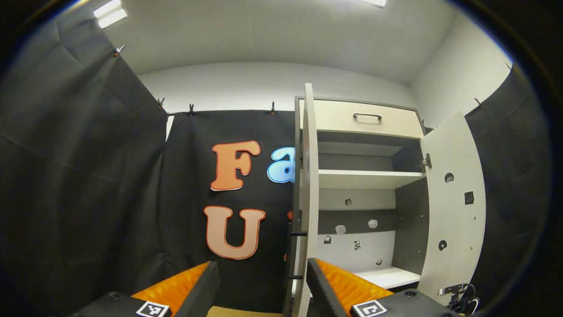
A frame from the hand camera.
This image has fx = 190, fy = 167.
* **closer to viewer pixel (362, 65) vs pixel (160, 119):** Pixel (160, 119).
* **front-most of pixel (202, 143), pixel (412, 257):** Pixel (412, 257).
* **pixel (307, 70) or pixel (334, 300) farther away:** Pixel (307, 70).
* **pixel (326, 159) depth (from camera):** 32.8 in.
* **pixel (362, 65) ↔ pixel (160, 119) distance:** 95.4 in.
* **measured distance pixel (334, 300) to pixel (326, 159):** 30.5 in.
